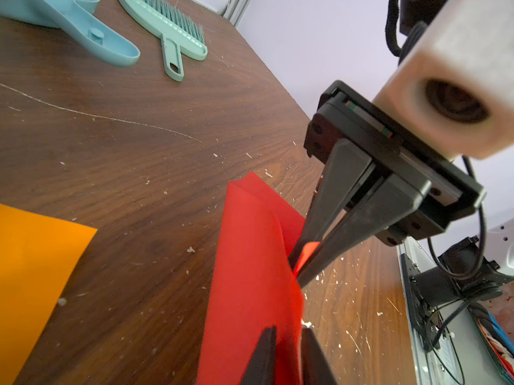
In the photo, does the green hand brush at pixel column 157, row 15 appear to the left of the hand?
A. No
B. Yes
B
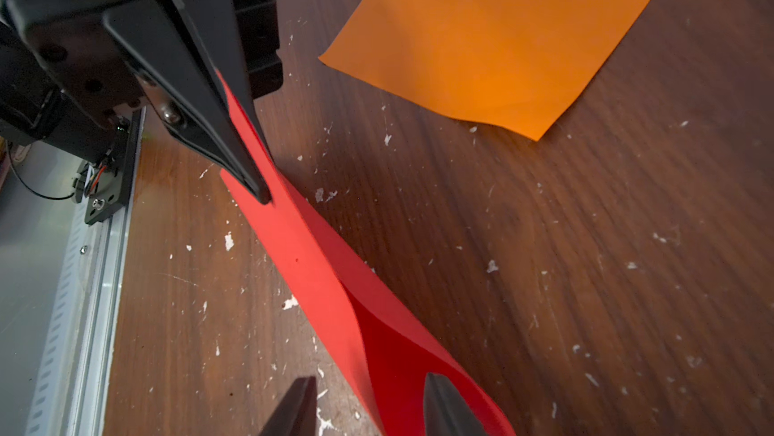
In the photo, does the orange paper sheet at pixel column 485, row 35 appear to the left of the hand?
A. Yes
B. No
B
